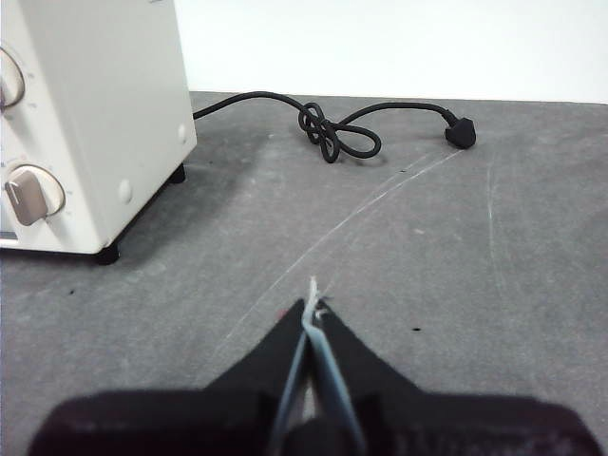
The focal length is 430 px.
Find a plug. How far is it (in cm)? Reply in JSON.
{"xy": [460, 131], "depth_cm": 52.5}
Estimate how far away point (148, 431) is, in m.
0.05
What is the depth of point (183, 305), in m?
0.30
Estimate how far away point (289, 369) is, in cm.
8.5
